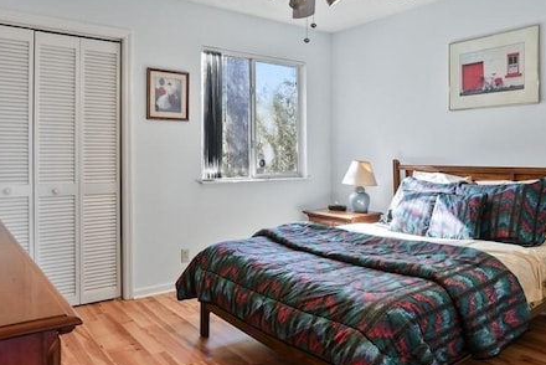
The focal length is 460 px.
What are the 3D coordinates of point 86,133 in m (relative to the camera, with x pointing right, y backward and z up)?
(-1.46, -3.67, 0.39)

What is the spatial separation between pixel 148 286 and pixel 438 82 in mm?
3071

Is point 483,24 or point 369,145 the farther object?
point 369,145

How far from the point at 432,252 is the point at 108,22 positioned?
2.95m

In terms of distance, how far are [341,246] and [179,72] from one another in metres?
2.14

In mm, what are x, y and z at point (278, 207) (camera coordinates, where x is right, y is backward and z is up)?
(60, -4787, -255)

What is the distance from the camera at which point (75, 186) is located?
364 centimetres

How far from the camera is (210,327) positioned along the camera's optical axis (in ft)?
10.7

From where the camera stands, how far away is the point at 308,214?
15.5 ft

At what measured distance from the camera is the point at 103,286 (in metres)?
3.84

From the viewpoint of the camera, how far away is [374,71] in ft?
15.3

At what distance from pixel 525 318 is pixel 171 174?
2.83 meters

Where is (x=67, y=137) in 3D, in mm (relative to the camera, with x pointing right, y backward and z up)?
(-1572, -3595, 352)

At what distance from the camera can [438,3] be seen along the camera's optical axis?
4.01 m

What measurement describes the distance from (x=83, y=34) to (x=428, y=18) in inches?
116

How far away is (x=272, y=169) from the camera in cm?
482

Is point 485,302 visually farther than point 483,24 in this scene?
No

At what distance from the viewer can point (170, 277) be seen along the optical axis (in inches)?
162

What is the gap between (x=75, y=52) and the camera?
3.57 meters

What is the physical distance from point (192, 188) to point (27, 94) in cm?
150

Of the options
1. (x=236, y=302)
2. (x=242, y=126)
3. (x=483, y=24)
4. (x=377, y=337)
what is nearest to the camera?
(x=377, y=337)

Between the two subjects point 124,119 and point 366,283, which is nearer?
point 366,283

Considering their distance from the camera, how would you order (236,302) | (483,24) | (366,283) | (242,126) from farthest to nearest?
(242,126), (483,24), (236,302), (366,283)
